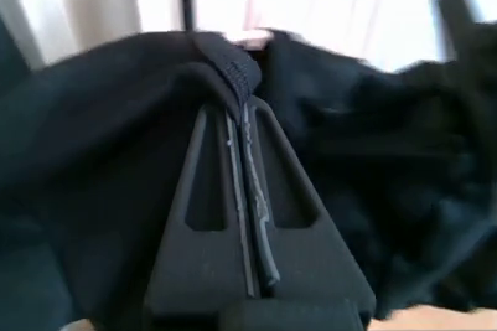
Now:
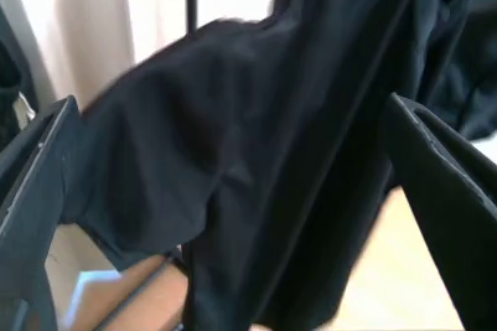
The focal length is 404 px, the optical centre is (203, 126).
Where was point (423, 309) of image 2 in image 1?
out of view
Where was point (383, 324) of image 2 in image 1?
out of view
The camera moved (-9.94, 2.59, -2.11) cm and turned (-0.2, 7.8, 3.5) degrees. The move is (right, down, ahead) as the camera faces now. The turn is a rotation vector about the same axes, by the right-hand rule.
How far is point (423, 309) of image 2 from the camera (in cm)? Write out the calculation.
In image 1: out of view, so can't triangulate
Depth ≈ 120.0 cm
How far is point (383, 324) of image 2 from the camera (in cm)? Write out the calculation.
In image 1: out of view, so can't triangulate
Depth ≈ 116.2 cm
